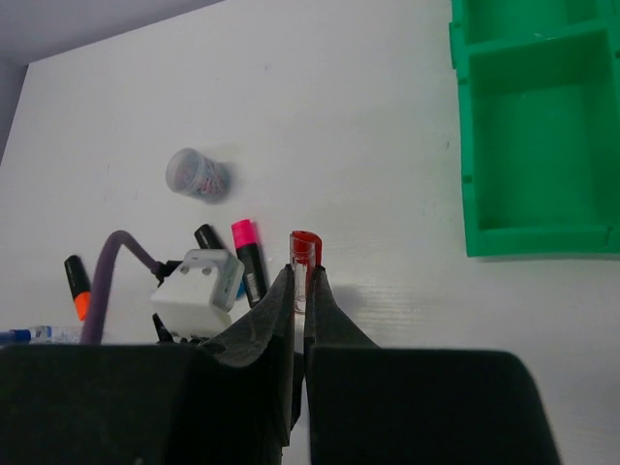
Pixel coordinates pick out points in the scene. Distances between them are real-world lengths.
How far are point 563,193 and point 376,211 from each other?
17.6 centimetres

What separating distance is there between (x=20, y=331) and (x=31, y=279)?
0.679ft

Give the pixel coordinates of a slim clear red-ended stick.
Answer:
(304, 247)

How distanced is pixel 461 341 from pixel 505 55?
0.843ft

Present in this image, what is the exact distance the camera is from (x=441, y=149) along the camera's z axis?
0.40m

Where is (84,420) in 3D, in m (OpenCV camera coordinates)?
(-0.019, 0.015, 0.030)

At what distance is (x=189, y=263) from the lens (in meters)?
0.28

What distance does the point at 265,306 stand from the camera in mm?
103

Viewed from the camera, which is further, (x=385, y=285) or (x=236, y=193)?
(x=236, y=193)

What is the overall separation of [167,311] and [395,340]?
21.5 centimetres

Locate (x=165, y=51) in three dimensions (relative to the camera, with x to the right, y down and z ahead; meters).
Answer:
(-0.252, -0.292, 0.618)

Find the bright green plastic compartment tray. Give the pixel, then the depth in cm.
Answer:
[528,242], 31.7 cm

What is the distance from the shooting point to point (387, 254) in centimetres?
39.6

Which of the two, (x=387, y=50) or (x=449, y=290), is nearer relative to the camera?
(x=449, y=290)

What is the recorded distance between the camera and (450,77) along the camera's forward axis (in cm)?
41.9

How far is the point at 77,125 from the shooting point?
0.66 meters

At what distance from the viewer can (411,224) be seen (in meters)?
0.39

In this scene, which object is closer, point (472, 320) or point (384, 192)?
point (472, 320)

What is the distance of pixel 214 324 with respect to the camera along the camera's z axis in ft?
0.89
